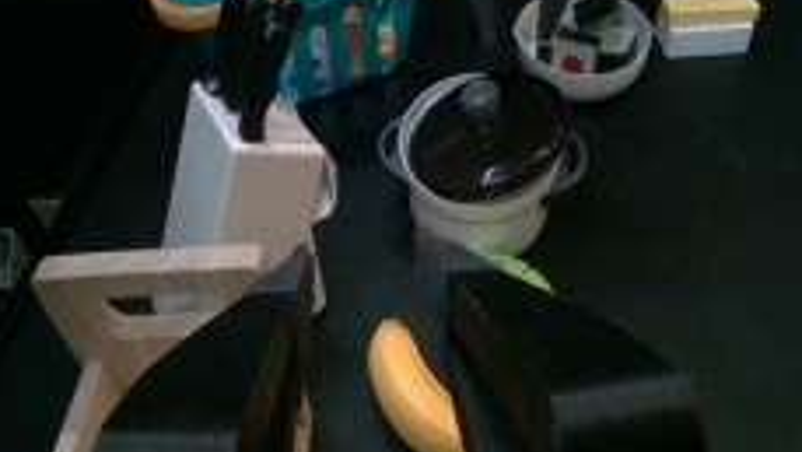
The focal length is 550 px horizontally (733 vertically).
How long is the pot lid in actual size?
Answer: Looks like 9.6 centimetres.
Let me know the depth of the banana at pixel (x=411, y=397).
Answer: 29.5 centimetres or so.
In this picture, how far from the camera is the pot lid?
Answer: Maybe 34.2 centimetres.
